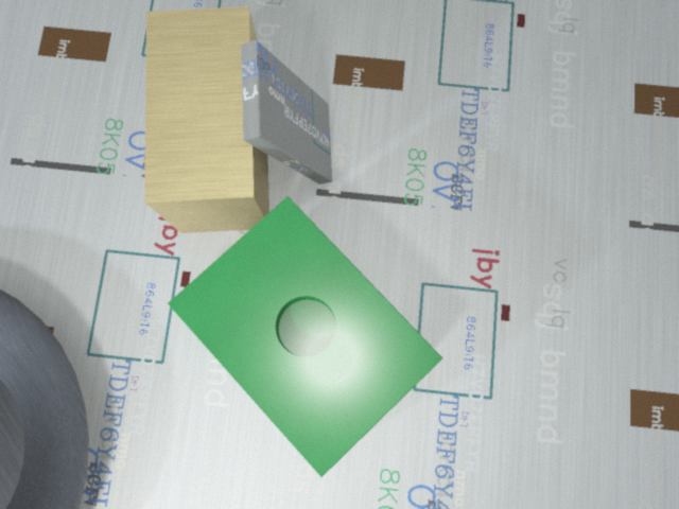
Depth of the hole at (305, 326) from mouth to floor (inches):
0.6 inches
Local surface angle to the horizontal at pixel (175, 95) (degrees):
0°
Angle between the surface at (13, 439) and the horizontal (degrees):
0°
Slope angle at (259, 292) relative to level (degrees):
0°
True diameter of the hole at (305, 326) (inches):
1.1 inches
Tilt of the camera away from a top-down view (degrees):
11°
